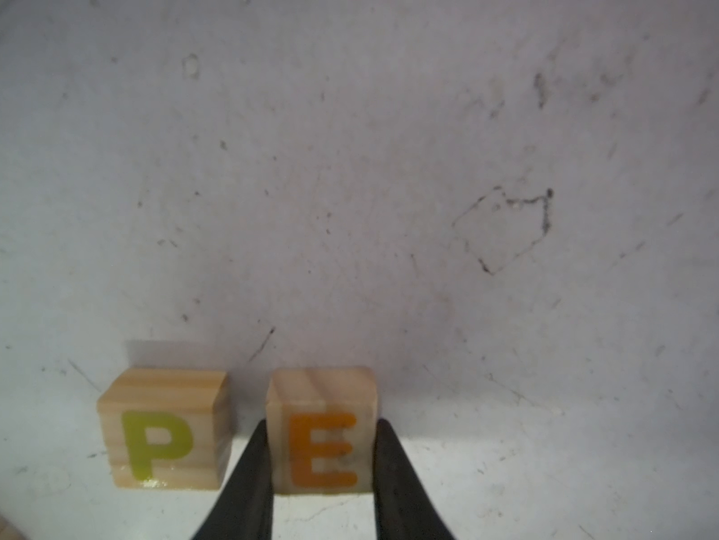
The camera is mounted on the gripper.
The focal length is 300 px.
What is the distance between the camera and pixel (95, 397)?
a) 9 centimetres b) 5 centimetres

a) 9 centimetres

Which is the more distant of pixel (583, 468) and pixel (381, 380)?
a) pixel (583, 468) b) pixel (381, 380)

a) pixel (583, 468)

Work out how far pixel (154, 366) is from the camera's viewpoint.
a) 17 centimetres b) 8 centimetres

b) 8 centimetres

